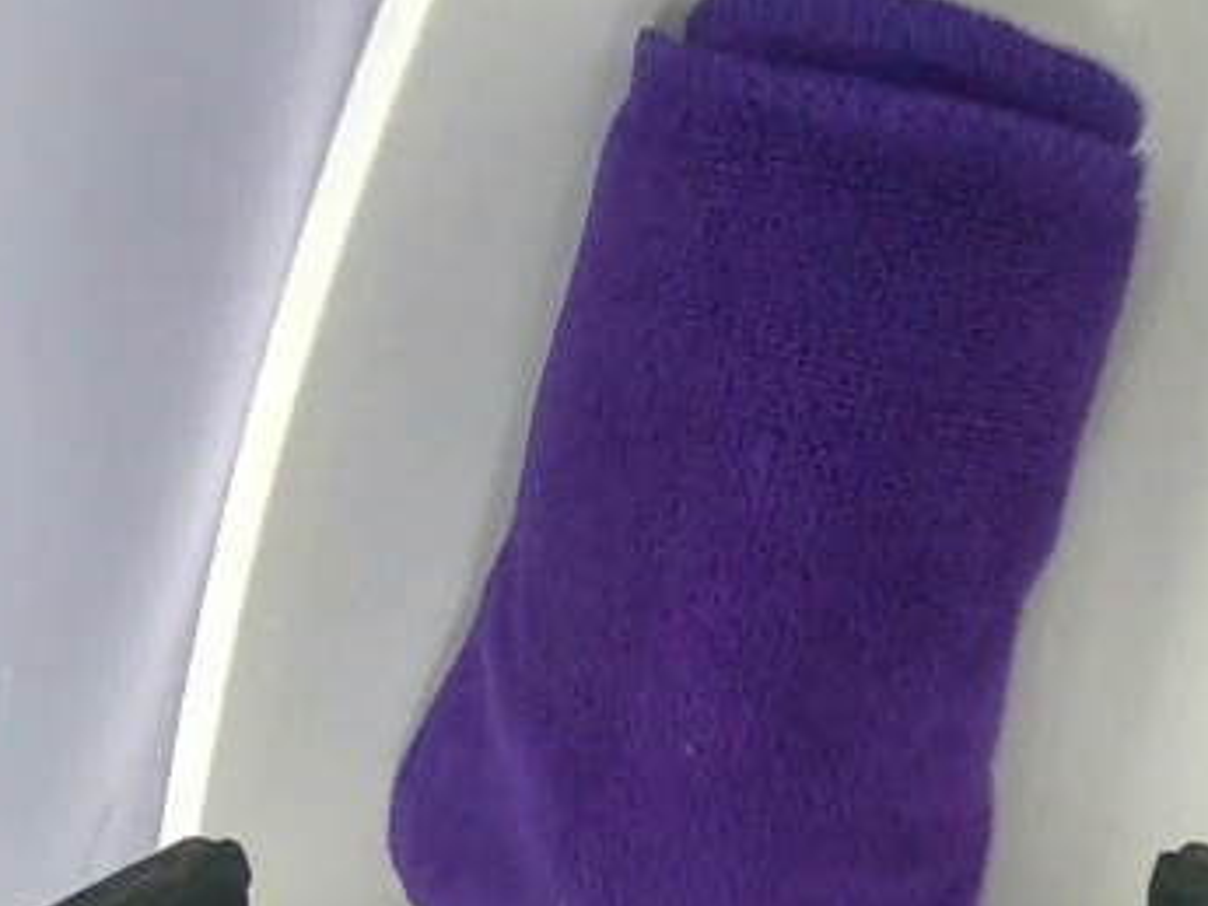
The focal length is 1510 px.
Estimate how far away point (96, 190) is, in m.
0.200
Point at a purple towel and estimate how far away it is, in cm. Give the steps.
Pixel: (698, 767)
Edge pixels: (515, 506), (1019, 611)
Apparent size = sqrt((1019 - 515)^2 + (611 - 506)^2) = 515 px
Actual size: about 6.8 cm
Depth = focal length * actual size / apparent size = 1510 * 6.8 / 515 = 19.9 cm
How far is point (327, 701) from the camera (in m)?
0.220
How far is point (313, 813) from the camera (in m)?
0.226
